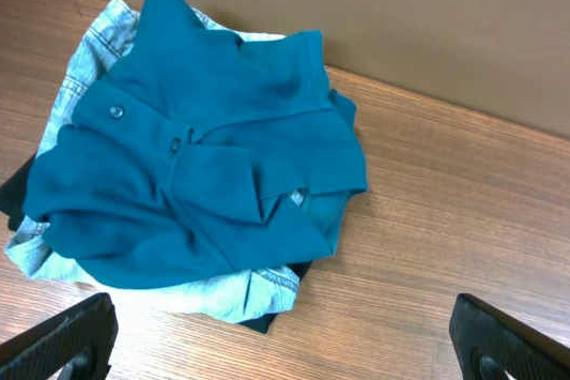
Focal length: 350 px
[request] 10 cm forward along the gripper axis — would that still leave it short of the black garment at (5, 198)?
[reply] Yes.
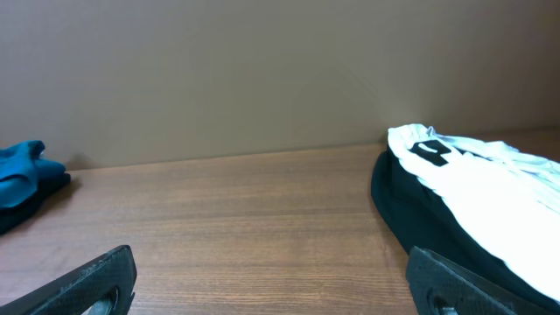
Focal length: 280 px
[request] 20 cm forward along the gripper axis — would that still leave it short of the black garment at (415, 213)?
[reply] Yes.
